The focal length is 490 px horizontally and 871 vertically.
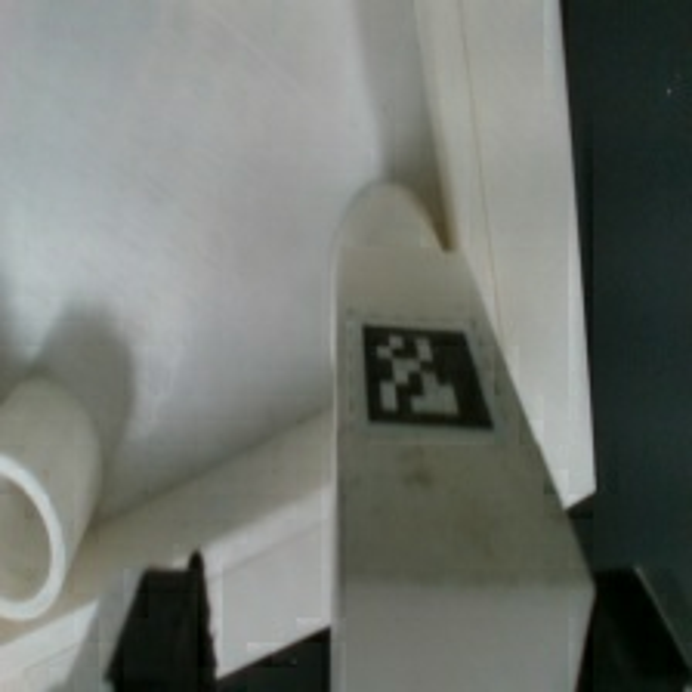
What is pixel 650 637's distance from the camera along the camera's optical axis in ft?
0.25

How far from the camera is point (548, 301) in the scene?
0.13 m

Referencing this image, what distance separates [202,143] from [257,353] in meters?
0.04

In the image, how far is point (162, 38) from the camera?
134 millimetres

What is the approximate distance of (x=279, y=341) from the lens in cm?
15.7

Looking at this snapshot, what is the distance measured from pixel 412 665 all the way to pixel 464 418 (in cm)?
2.7

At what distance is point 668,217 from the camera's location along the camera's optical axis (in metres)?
0.15

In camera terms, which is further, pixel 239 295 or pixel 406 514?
pixel 239 295

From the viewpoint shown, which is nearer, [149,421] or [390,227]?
[390,227]

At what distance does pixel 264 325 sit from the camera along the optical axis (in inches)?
6.13

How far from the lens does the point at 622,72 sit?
14.0 cm

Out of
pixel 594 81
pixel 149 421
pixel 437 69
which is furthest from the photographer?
pixel 149 421

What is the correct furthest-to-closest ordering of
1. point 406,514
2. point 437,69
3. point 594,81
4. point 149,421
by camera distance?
point 149,421
point 594,81
point 437,69
point 406,514

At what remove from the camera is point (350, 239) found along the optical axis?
138 millimetres

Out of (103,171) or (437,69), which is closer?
(437,69)

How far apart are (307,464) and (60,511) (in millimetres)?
72

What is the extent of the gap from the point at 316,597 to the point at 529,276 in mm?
81

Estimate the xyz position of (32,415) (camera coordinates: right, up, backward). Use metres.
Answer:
(-0.097, -0.013, -0.149)

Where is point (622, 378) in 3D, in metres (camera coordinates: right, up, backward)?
(0.091, -0.007, -0.165)

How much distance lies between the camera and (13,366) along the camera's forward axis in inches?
6.18

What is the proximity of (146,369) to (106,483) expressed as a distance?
0.03 meters

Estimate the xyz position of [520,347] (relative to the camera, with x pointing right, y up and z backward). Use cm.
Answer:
(4.5, -0.1, -12.9)

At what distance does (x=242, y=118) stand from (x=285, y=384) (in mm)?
50
